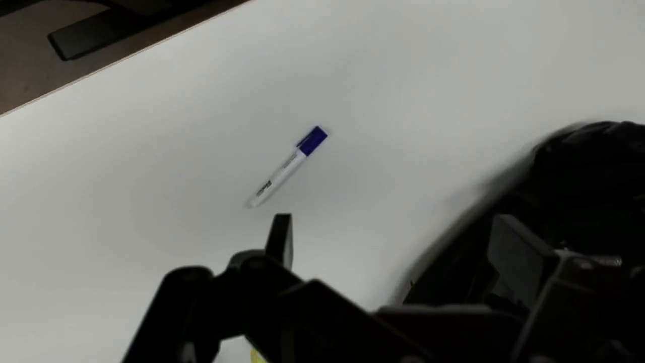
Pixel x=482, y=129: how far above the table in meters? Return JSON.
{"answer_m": 0.000}

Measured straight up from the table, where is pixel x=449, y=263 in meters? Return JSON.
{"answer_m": 0.063}

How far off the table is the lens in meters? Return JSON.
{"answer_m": 0.463}

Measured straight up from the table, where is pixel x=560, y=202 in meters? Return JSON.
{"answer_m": 0.075}

